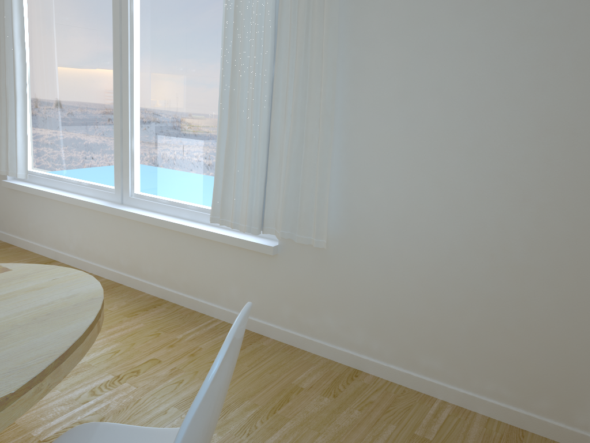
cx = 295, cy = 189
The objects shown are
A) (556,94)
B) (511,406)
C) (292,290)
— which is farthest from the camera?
(292,290)

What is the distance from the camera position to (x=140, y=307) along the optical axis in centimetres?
317

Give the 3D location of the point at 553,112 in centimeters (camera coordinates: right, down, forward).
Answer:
(100, -29, 197)

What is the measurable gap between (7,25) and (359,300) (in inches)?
129

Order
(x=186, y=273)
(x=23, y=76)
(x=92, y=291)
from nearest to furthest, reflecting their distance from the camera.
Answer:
(x=92, y=291), (x=186, y=273), (x=23, y=76)

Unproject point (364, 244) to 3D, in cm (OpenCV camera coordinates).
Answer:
(34, 27, 248)

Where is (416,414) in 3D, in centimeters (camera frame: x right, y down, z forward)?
(53, 98, 223)

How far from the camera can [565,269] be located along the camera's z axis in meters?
2.01

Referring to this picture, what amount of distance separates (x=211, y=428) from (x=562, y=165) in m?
1.64

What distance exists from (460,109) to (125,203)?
7.72 ft

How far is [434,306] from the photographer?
7.64 feet

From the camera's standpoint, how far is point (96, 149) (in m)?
3.67

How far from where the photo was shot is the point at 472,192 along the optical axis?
2172 mm

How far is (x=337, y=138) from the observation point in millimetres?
2491

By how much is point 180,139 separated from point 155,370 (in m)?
1.40

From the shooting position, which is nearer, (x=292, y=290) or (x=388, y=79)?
(x=388, y=79)

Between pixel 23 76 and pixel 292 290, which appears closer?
pixel 292 290

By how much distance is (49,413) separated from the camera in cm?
211

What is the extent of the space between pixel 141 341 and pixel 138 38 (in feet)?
6.18

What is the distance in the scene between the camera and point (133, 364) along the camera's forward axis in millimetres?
2519

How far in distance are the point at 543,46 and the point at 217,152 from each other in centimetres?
166

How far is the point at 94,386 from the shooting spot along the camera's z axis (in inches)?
91.2

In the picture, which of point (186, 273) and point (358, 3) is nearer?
point (358, 3)
